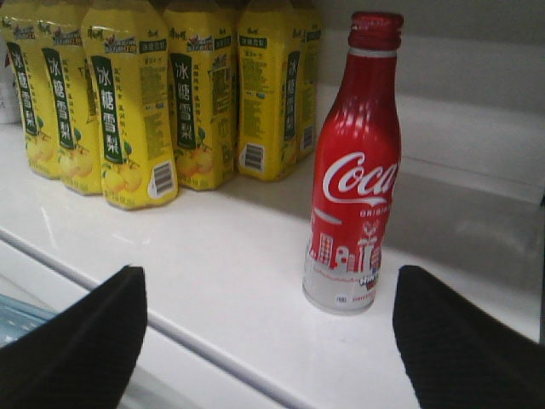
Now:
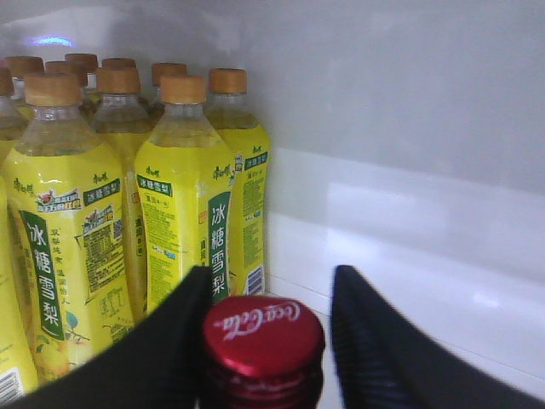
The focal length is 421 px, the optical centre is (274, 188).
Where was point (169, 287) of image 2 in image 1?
[258, 121]
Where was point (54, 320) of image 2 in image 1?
[188, 136]
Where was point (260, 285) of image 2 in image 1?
[310, 141]
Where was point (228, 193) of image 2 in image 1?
[299, 53]
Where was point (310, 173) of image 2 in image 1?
hidden
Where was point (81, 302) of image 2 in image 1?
[208, 120]
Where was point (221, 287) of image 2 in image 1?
[291, 126]
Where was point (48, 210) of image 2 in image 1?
[194, 49]
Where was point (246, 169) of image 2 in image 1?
[307, 40]
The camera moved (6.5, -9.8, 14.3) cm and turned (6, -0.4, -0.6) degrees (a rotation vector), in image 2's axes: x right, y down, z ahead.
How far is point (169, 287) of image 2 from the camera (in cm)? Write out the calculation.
In image 1: (258, 121)
Lens distortion: small
Corrected for the turn = (258, 121) rotated by (-6, 0.4, 0.6) degrees = (262, 165)
Disparity in y = 165 - 287 = -122 px
Pixels from centre = 165 - 188 = -23 px
Depth = (focal length * move down - pixels from centre * move ahead) / disparity = (421 * (-9.8) - (-23) * 14.3) / (-122) = (-4125.8 - (-328.9)) / (-122) = -3796.9 / (-122) = 31.1 cm
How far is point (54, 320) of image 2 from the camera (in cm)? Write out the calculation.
In image 1: (188, 136)
Lens distortion: small
Corrected for the turn = (188, 136) rotated by (-6, 0.4, 0.6) degrees = (192, 180)
Disparity in y = 180 - 320 = -140 px
Pixels from centre = 180 - 188 = -8 px
Depth = (focal length * move down - pixels from centre * move ahead) / disparity = (421 * (-9.8) - (-8) * 14.3) / (-140) = (-4125.8 - (-114.4)) / (-140) = -4011.4 / (-140) = 28.7 cm
